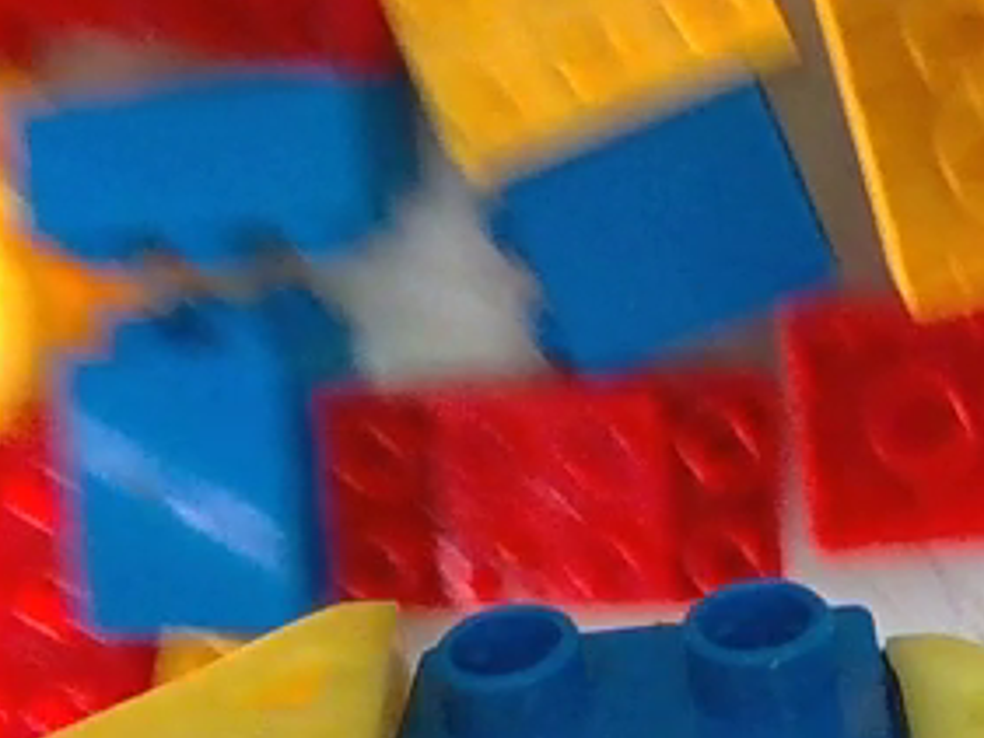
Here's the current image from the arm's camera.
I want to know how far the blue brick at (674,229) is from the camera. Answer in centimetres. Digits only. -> 18.6
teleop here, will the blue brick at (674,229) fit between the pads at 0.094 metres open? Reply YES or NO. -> YES
